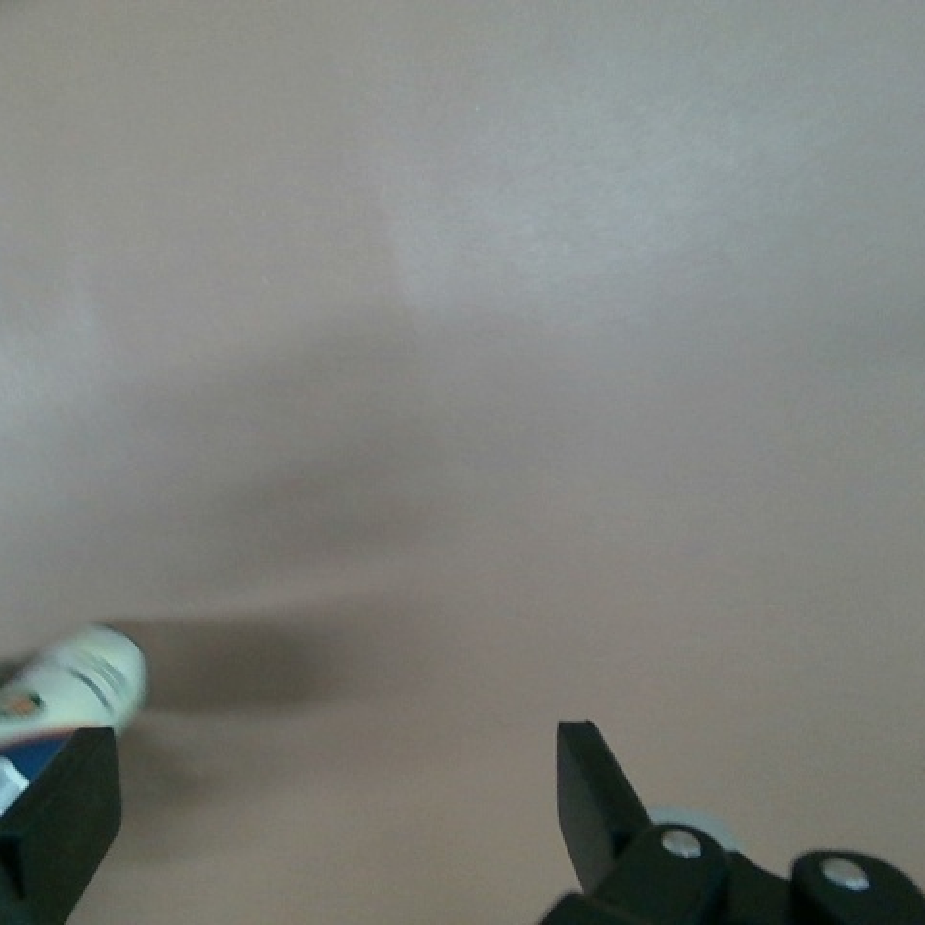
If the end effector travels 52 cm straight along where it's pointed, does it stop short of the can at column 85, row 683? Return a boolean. False
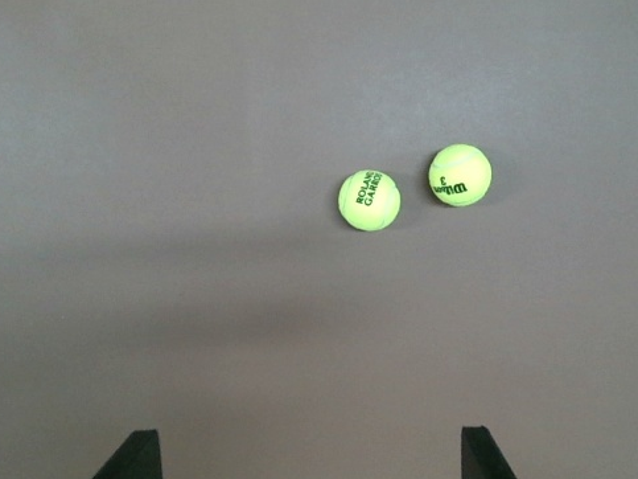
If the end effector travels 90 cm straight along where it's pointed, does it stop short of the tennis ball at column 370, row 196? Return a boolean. False
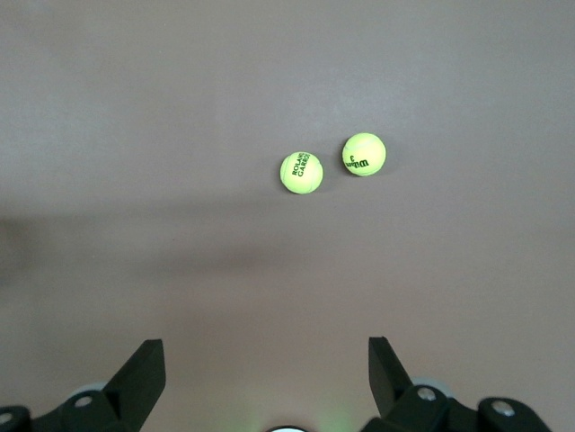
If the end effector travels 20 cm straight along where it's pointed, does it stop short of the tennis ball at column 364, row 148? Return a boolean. True
